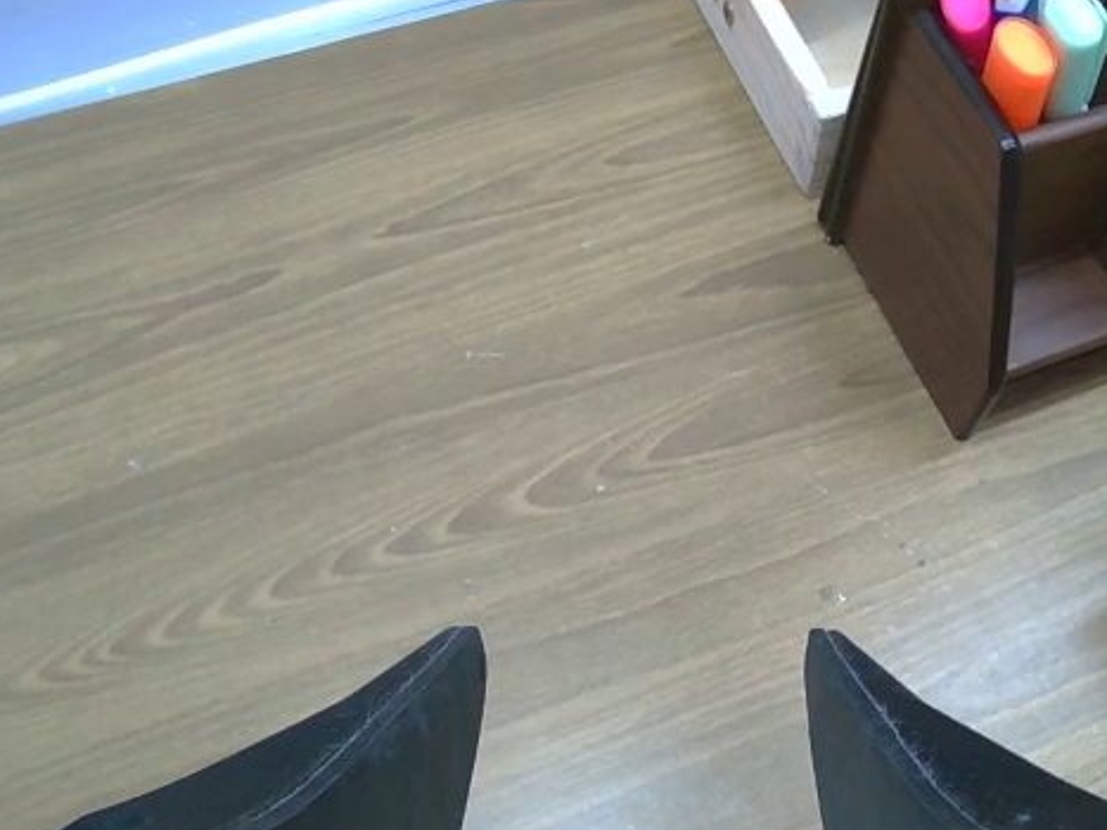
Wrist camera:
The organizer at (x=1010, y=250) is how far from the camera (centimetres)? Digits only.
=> 33.6
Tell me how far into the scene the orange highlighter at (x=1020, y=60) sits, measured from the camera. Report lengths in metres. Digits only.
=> 0.303
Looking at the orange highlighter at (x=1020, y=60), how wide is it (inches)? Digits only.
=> 0.9
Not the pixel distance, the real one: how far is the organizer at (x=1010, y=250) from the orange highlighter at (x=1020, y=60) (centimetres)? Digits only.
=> 6.3
